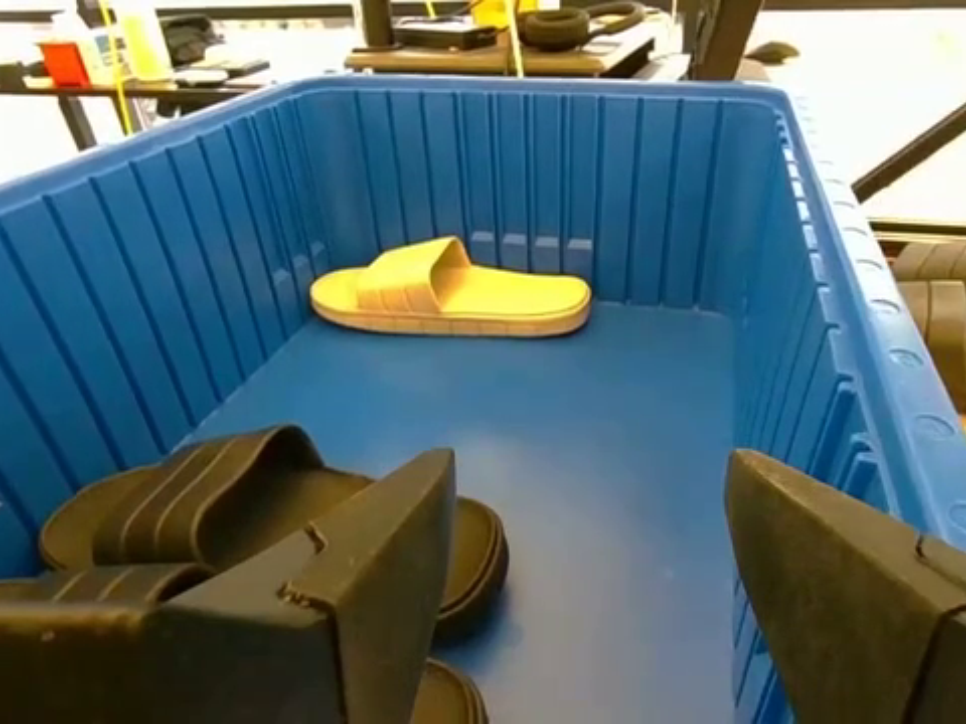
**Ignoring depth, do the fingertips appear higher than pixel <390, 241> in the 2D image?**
no

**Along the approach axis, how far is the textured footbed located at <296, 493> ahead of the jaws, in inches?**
9.0

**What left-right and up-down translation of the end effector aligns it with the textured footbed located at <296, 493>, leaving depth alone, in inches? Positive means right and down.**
-5.8, 5.5

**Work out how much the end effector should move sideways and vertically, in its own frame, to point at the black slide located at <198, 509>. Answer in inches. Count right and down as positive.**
-7.0, 4.8

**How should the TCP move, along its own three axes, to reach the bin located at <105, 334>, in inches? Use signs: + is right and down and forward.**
-10.6, 2.3, 10.8

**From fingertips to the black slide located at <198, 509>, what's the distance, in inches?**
11.2

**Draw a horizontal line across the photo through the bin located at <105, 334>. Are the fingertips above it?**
no

